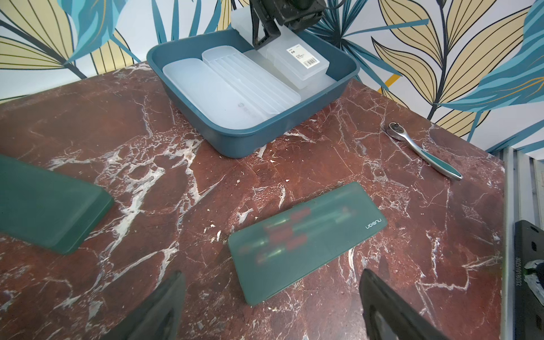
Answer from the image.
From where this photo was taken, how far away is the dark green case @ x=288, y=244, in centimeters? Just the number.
21.7
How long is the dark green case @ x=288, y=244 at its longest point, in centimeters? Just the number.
19.5
